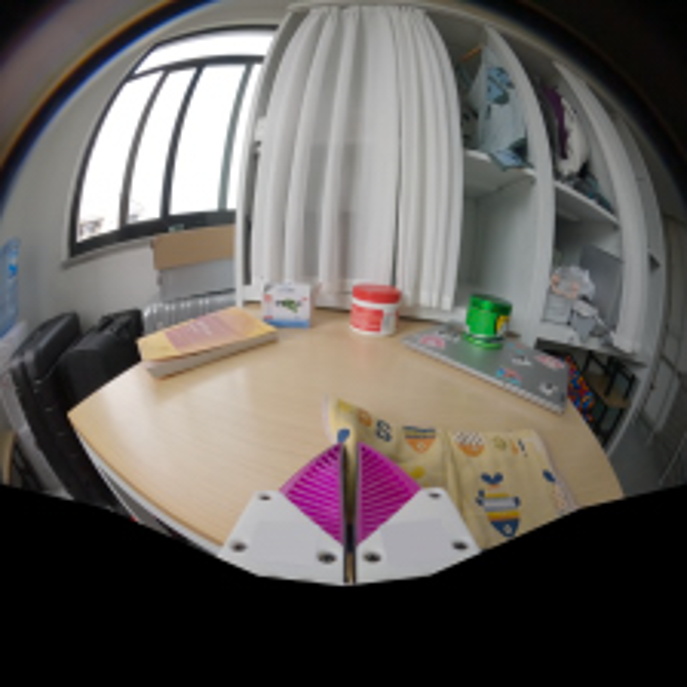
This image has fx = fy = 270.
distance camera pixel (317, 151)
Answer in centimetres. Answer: I'd estimate 50.7 cm.
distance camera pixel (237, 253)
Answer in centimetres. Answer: I'd estimate 65.7 cm.
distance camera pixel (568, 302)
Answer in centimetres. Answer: I'd estimate 54.8 cm.
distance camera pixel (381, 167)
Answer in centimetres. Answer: I'd estimate 51.3 cm.
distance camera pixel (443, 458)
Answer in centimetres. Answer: I'd estimate 21.6 cm.
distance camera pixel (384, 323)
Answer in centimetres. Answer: I'd estimate 50.8 cm.
